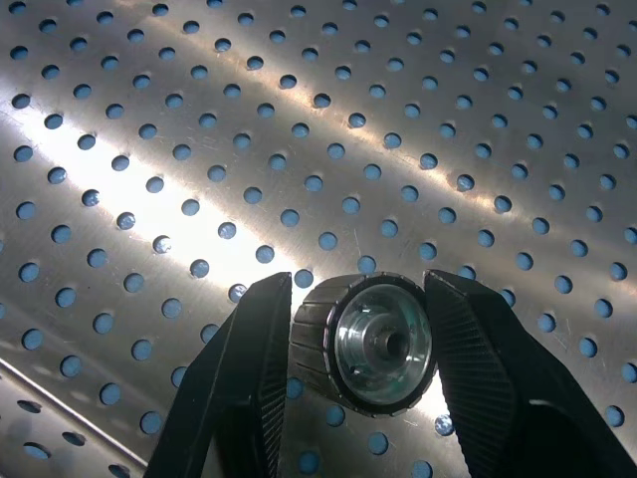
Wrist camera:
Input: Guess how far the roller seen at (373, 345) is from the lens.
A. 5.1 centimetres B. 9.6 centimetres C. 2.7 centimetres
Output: B.
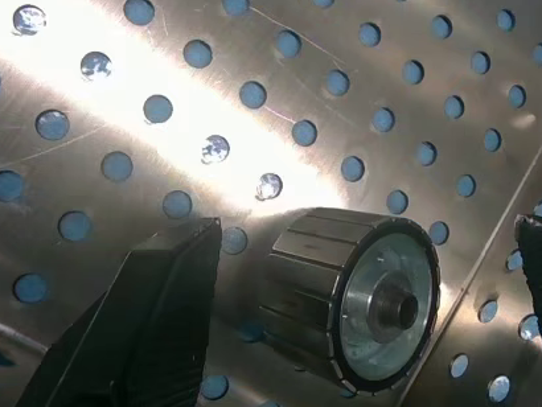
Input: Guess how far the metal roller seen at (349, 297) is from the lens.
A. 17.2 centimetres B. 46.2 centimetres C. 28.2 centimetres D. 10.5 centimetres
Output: D.
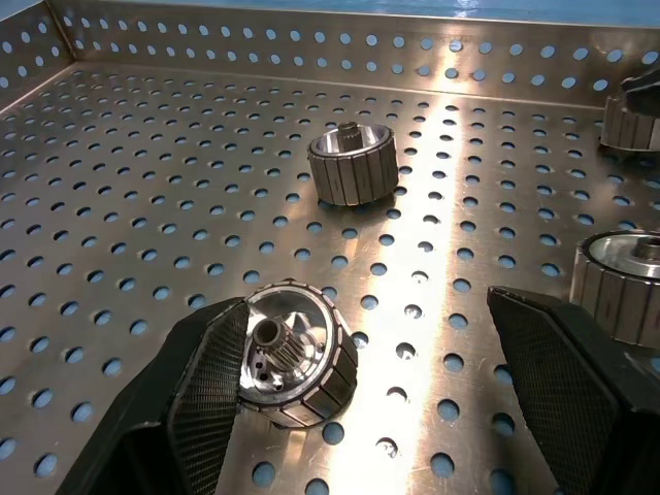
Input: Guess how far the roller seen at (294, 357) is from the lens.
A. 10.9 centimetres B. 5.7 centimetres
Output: A.
